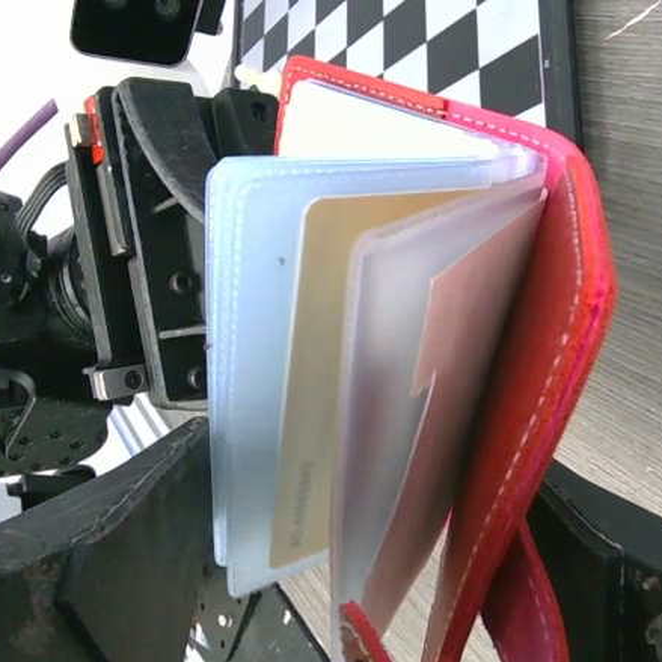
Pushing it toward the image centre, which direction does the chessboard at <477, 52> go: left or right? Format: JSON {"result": "left"}
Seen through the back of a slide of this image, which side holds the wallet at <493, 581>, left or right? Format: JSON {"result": "left"}
